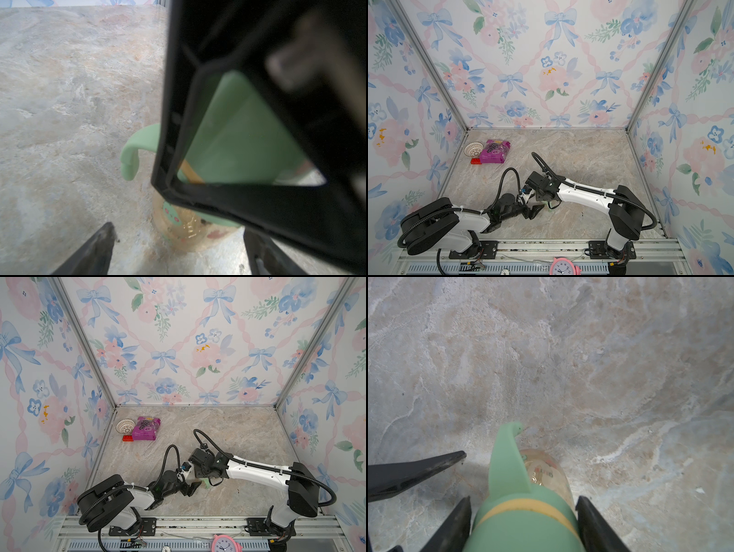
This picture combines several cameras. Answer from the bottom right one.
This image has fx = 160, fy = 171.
Question: Next: the yellow collar seen at (527, 506) or the marble tabletop seen at (558, 356), which is closer to the camera?
a) the yellow collar
b) the marble tabletop
Answer: a

Question: The surface at (629, 545) is how far from the camera?
a) 187 millimetres
b) 288 millimetres
c) 445 millimetres
Answer: a

Question: The surface at (456, 466) — depth?
a) 167 millimetres
b) 88 millimetres
c) 25 millimetres
d) 47 millimetres
Answer: a

Question: Is the surface at (691, 509) less than 100 millimetres away from where the picture was taken?
a) No
b) Yes
Answer: a

Question: Depth of the surface at (588, 324) from the viewer?
a) 172 millimetres
b) 306 millimetres
Answer: a

